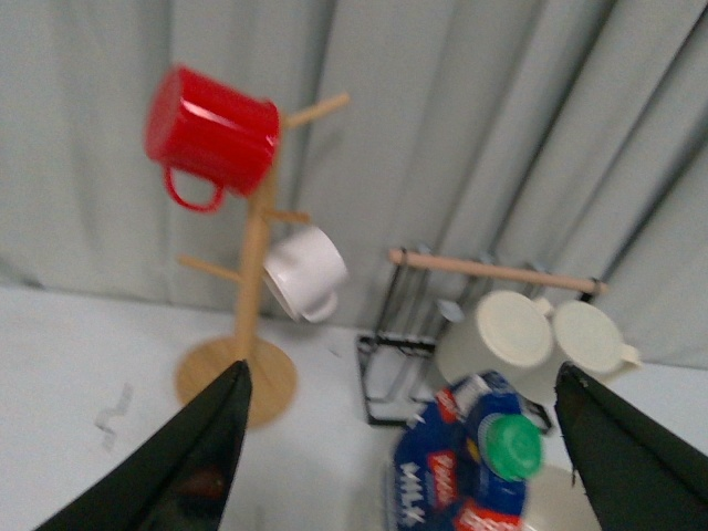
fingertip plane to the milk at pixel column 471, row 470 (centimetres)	7.7
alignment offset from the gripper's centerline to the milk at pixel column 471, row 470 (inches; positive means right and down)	[+2.2, +5.7]
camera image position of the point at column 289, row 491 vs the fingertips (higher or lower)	lower
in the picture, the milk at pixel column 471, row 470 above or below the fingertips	below
